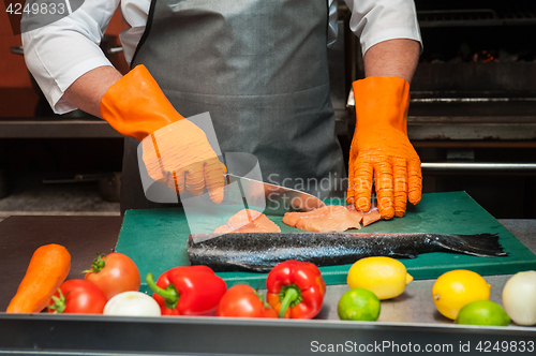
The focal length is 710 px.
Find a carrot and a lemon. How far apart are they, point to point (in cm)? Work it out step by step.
Carrot: at (41, 279), depth ~ 100.2 cm
Lemon: at (380, 277), depth ~ 100.3 cm
Difference across the image ~ 47.7 cm
Depth difference = 100.3 - 100.2 = 0.1 cm
Straight-line distance = sqrt(difference across the image**2 + depth difference**2) = sqrt(47.7**2 + 0.1**2) = 47.7 cm
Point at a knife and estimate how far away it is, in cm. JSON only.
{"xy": [269, 195], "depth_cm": 137.3}
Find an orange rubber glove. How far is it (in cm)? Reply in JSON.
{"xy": [383, 148], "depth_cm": 135.7}
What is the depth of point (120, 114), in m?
1.305
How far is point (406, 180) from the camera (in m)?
1.360
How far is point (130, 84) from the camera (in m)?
1.296
